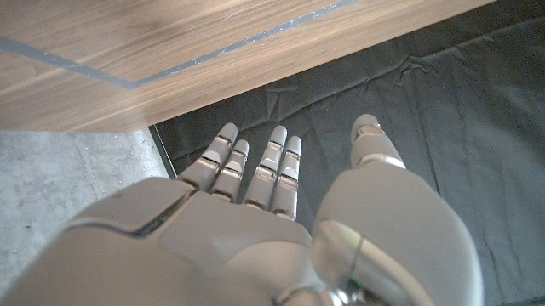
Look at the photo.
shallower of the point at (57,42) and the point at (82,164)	The point at (57,42)
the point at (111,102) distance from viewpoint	346 millimeters
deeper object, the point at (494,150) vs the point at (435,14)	The point at (494,150)
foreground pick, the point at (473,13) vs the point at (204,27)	The point at (204,27)
